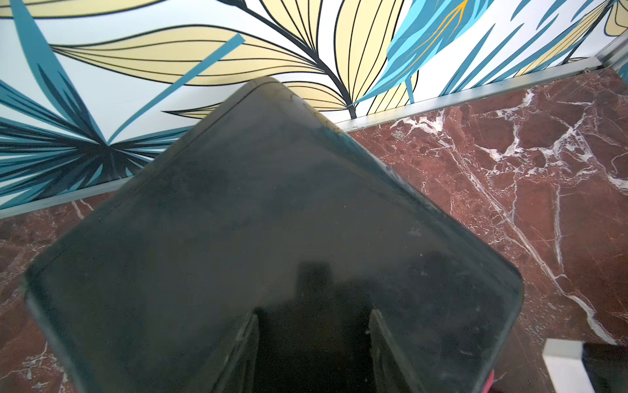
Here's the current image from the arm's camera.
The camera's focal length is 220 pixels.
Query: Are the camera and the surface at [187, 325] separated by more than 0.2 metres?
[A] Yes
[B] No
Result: B
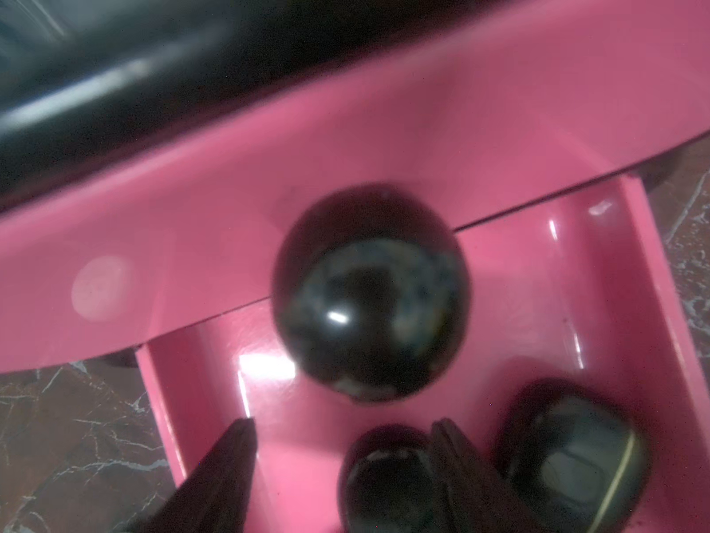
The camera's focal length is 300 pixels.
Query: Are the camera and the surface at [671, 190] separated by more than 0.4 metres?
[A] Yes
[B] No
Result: B
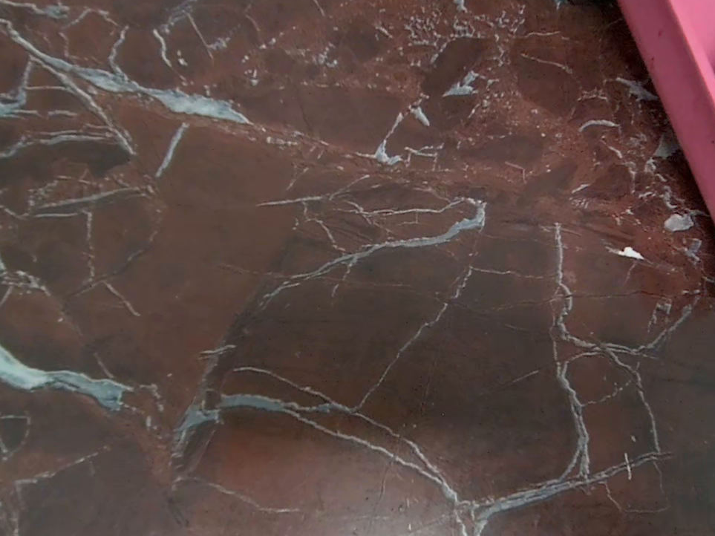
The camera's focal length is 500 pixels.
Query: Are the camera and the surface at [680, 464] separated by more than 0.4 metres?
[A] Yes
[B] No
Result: B
